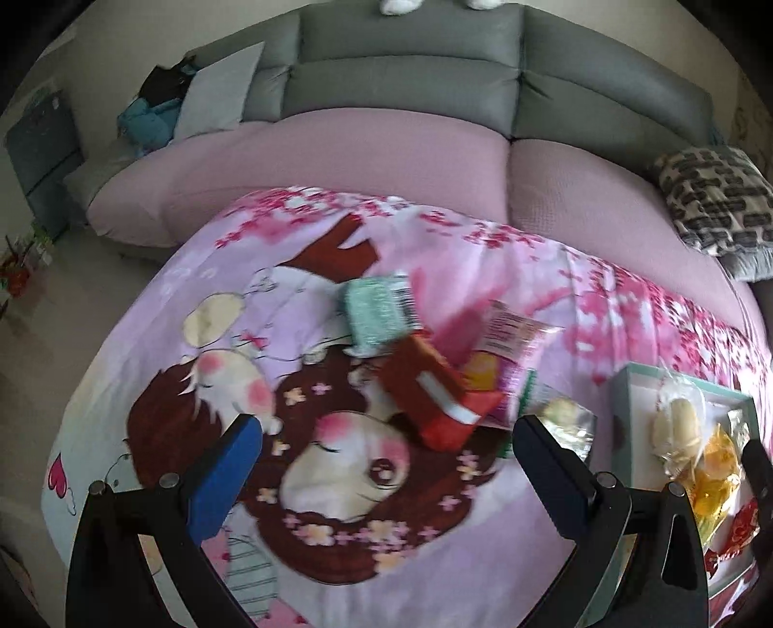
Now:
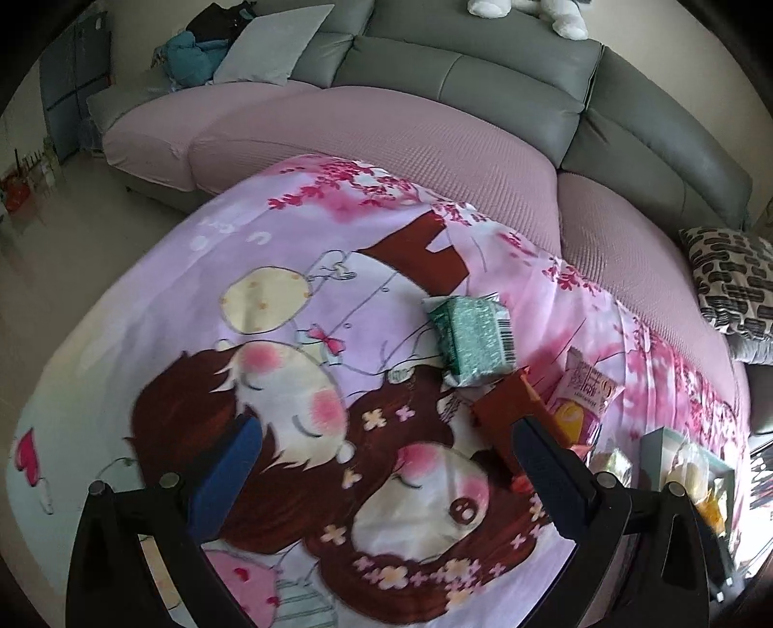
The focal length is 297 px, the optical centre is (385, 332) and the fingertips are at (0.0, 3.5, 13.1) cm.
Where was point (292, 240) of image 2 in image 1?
[232, 269]
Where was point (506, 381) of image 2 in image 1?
[400, 343]
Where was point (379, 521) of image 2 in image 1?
[301, 482]
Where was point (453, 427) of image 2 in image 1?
[366, 394]
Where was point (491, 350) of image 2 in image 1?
[386, 319]
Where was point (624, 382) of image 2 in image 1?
[577, 326]
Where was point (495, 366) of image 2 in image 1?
[393, 332]
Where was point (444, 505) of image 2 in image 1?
[362, 467]
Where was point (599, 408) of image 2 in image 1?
[517, 353]
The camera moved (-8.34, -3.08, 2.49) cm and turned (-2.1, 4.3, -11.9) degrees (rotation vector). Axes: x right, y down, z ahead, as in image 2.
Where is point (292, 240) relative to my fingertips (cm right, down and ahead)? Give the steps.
Match in image 1: (232, 269)
Lens distortion: too large to triangulate
Depth ≈ 23.8 cm
Right of the camera ≈ -8.0 cm
Down from the camera ≈ -7.9 cm
Offset = (right, down, depth) − fingertips = (-8.0, -7.9, 23.8) − (0.0, 3.5, 13.1) = (-8.0, -11.4, 10.7) cm
Would the fingertips close on that exact spot? no
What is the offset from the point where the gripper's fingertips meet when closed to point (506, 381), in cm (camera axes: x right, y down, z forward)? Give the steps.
Match in image 1: (400, 343)
Lens distortion: small
With the camera's turn undone = (400, 343) rotated by (2.1, -4.3, 11.9) degrees = (376, 333)
Disparity in x = 376 − 506 = -130 px
Pixels from centre = 376 − 385 = -9 px
Depth = (focal length × move right − pixels from centre × move ahead) / disparity = (297 × (-8.34) − (-9) × 2.49) / (-130) = (-2476.98 − (-22.41)) / (-130) = -2454.57 / (-130) = 18.9 cm
Right of the camera ≈ 8.2 cm
Down from the camera ≈ 3.3 cm
Offset = (right, down, depth) − fingertips = (8.2, 3.3, 18.9) − (0.0, 3.5, 13.1) = (8.2, -0.2, 5.8) cm
Would the fingertips close on that exact spot? no
